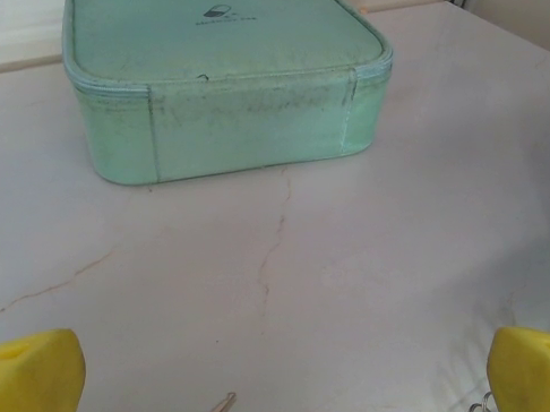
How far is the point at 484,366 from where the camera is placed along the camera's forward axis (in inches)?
10.42

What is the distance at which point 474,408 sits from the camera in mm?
246

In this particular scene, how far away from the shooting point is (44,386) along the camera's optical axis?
83 mm

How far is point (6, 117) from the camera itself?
39.6cm

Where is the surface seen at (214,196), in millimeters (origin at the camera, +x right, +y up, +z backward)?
(-47, 8, -347)

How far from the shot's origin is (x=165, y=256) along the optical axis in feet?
0.991

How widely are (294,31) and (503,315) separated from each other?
265mm

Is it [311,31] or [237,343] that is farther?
[311,31]

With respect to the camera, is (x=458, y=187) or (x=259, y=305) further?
(x=458, y=187)

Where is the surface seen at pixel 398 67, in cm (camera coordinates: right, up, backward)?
(15.1, 16.9, -53.4)

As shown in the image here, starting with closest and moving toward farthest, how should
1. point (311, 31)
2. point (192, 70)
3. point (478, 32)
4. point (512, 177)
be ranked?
point (192, 70), point (311, 31), point (512, 177), point (478, 32)

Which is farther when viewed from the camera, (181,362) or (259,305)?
(259,305)

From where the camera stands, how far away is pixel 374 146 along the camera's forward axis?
41.2cm

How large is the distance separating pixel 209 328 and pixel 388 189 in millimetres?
189

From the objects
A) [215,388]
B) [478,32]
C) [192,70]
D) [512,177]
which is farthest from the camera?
[478,32]

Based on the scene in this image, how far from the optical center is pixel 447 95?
1.619 ft

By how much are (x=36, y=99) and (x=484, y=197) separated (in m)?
0.420

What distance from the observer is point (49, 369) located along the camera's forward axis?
0.085 m

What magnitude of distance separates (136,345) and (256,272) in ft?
0.285

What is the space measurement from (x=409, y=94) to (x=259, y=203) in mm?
246

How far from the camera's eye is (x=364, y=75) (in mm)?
338

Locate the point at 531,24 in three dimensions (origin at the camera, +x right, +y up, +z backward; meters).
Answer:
(0.408, 0.289, -0.687)

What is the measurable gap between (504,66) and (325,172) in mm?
349
